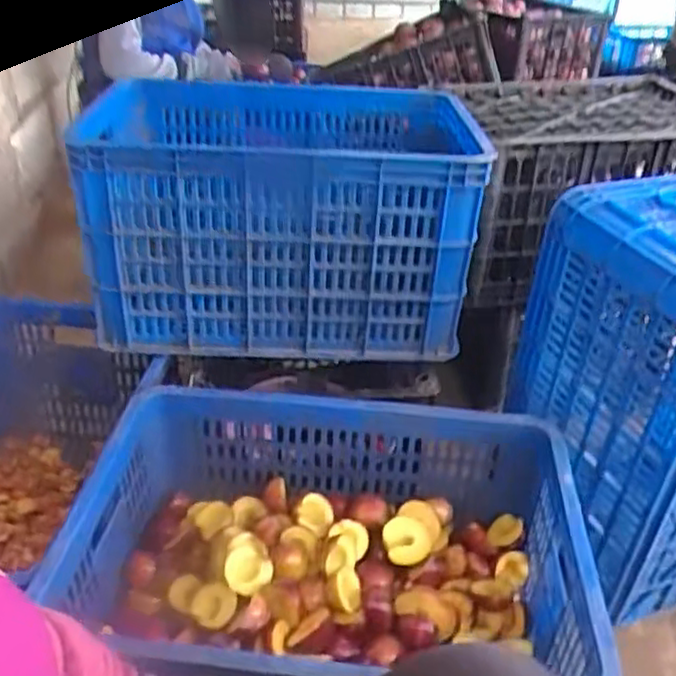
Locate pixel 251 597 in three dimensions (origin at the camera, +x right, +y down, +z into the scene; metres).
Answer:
(-0.098, 0.295, 0.790)

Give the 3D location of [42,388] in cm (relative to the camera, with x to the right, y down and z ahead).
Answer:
(-49.4, 8.4, 116.1)

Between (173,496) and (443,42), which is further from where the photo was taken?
(443,42)

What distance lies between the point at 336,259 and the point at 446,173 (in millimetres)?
178

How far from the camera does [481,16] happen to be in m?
1.252

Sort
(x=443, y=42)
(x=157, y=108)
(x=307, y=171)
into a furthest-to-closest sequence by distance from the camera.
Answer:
(x=443, y=42) → (x=157, y=108) → (x=307, y=171)

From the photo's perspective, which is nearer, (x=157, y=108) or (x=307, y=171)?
(x=307, y=171)

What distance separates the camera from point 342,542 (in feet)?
2.752

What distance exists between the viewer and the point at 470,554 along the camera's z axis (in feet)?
2.901

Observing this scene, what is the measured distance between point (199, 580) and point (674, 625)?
725mm

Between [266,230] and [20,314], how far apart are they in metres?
0.474

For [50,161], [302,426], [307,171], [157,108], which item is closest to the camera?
[307,171]

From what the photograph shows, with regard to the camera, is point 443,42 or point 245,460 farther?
point 443,42

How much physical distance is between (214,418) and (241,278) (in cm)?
18.9

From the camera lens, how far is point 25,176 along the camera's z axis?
155.1cm

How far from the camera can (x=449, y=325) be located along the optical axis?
0.993m

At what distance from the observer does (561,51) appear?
132.8 cm

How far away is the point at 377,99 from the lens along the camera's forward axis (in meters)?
1.045

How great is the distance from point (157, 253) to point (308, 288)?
19.8 cm

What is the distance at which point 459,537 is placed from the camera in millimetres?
902

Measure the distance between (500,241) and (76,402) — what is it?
74.3cm

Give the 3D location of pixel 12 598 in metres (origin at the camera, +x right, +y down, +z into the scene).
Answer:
(-0.157, 0.126, 0.335)

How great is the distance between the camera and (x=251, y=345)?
0.975 m
